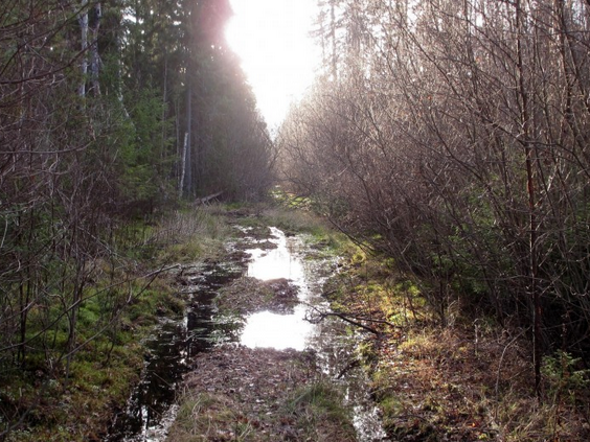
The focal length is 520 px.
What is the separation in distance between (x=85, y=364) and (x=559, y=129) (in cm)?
623

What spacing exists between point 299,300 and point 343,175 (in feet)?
10.6

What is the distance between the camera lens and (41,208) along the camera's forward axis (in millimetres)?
5751

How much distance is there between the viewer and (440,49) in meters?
5.96

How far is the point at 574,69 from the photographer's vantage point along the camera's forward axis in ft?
14.3

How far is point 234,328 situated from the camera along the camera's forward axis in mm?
9011

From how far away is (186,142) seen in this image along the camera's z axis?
25.1 meters

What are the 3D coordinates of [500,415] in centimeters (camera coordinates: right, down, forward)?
(200, 190, 520)

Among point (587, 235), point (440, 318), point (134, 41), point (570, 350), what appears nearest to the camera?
point (587, 235)

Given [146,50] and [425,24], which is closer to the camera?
[425,24]

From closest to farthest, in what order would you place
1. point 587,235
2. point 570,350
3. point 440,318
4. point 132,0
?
point 587,235 < point 570,350 < point 440,318 < point 132,0

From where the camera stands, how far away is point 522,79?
15.3 feet

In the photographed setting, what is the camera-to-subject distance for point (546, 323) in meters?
6.64

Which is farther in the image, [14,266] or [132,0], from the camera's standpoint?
[132,0]

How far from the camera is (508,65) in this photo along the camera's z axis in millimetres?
5310

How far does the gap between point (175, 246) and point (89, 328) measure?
7044 millimetres

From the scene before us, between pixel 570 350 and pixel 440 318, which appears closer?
pixel 570 350

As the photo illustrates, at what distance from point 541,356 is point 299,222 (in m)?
16.4

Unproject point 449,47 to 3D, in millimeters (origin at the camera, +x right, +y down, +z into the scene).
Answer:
(1612, -1825, 5561)

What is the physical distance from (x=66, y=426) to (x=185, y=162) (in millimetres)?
21564

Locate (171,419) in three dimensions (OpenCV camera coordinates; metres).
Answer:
(-1.42, 2.27, 5.82)

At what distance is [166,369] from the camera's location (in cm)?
720

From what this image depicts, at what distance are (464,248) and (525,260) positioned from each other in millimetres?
1072
